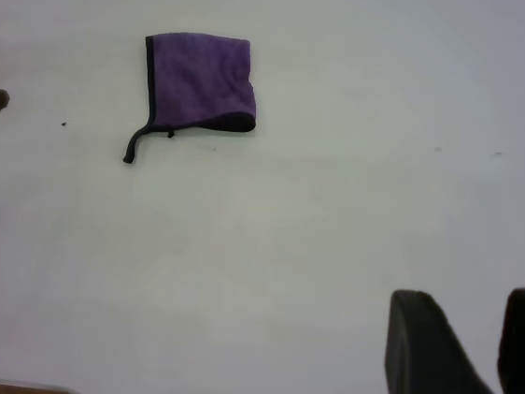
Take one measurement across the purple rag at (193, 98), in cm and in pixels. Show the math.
True span ≈ 10.7 cm
Edges: (148, 98), (254, 98)
Span in pixels = 254 - 148 = 106 px
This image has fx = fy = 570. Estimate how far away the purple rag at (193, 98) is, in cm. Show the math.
Depth = focal length * true span / span in pixels = 570 * 10.7 / 106 = 57.5 cm
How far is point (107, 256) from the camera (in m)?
0.496
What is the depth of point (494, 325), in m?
0.478
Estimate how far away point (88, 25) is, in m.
0.629
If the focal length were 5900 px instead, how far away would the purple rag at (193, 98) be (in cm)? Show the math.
Depth = focal length * true span / span in pixels = 5900 * 10.7 / 106 = 595.6 cm
